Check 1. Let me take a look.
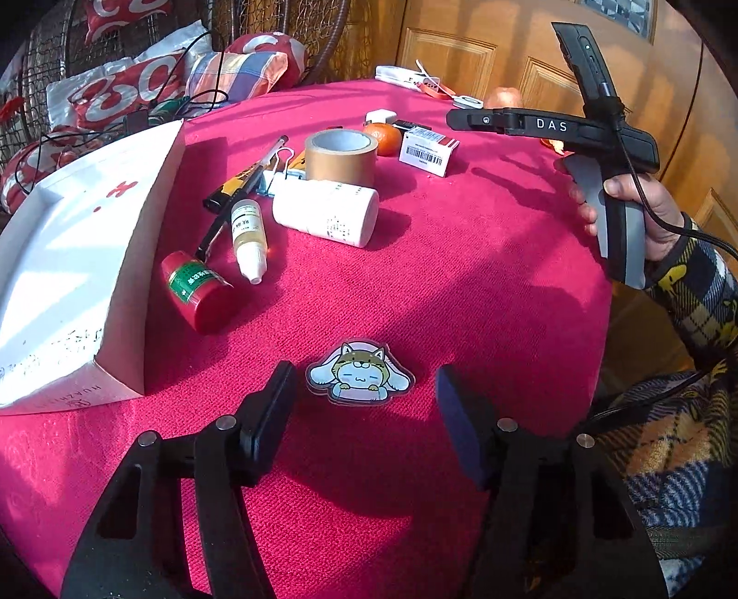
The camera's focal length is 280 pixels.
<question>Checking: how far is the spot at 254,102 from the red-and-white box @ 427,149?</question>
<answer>It's about 339 mm.</answer>
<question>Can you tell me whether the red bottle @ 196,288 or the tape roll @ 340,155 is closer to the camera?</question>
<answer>The red bottle is closer to the camera.</answer>
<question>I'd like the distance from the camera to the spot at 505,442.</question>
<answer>Roughly 65 mm from the viewpoint.</answer>
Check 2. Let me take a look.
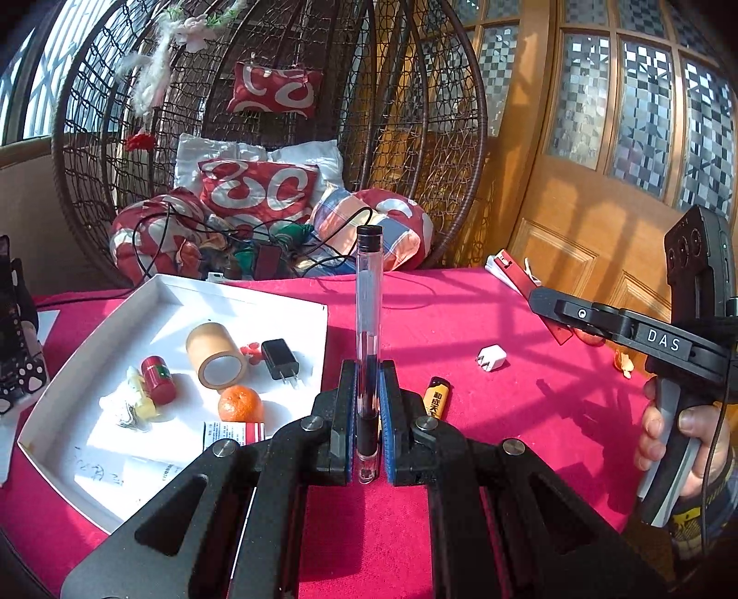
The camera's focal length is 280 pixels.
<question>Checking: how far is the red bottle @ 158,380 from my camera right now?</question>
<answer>Looks like 195 mm.</answer>
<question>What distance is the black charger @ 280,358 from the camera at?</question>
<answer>I'd estimate 274 mm.</answer>
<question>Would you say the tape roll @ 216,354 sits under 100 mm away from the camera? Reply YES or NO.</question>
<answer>NO.</answer>
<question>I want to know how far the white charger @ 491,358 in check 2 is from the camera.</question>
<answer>The depth is 346 mm.</answer>
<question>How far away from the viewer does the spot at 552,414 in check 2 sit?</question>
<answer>I'd say 293 mm.</answer>
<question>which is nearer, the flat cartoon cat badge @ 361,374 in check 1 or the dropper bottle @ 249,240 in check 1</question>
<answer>I'd say the flat cartoon cat badge.</answer>
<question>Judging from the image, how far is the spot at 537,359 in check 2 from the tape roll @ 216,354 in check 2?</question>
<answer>Around 448 mm, point to point.</answer>
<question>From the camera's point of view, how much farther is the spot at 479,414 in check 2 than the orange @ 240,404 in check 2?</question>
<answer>Around 81 mm deeper.</answer>
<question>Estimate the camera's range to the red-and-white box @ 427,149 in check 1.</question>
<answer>The depth is 229 mm.</answer>
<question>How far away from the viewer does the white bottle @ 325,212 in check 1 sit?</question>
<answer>Depth: 150 mm.</answer>
